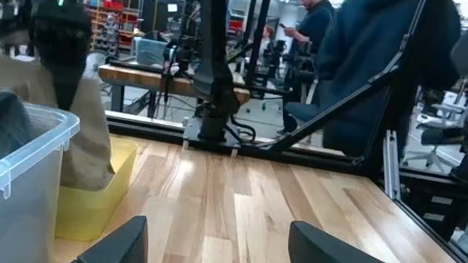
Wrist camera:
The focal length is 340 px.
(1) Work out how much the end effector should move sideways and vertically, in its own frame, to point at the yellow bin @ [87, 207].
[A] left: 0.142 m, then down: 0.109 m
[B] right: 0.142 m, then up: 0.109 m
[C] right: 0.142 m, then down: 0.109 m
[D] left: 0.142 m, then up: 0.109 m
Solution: A
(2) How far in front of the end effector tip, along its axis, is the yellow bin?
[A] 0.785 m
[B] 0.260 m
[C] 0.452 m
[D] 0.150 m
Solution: B
